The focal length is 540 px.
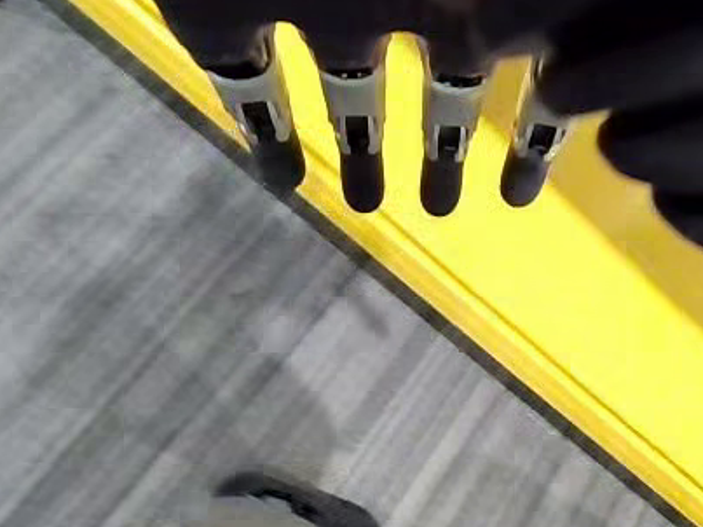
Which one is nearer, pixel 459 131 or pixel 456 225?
pixel 459 131

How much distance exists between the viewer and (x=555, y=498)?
24.32 inches

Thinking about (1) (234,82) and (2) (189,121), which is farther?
(2) (189,121)

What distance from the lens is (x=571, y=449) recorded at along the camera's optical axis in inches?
25.26

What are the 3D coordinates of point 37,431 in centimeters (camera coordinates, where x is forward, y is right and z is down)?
(56.0, -31.0, 16.9)

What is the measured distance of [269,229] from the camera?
66.4 centimetres

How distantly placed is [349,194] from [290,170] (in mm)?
31

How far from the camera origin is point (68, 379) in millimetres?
582

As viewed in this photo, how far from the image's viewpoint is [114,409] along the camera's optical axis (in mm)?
574

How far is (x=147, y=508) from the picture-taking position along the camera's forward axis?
1.808ft

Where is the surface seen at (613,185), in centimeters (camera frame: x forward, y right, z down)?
(47.8, 23.2, -6.9)

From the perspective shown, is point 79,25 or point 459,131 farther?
point 79,25

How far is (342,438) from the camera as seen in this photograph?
60.6 cm

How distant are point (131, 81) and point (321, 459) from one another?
476 millimetres

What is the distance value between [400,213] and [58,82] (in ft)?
1.488

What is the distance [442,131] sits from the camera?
159 millimetres

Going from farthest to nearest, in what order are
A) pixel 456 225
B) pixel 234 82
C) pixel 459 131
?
pixel 456 225 → pixel 459 131 → pixel 234 82

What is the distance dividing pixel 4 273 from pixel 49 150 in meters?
0.138

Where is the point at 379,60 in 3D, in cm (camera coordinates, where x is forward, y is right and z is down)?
(11.9, 0.6, -4.0)

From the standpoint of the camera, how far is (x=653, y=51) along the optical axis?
5.4 centimetres

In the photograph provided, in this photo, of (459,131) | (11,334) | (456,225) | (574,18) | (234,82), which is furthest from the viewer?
(11,334)

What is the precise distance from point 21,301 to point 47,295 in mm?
24

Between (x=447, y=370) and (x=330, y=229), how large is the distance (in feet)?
0.732
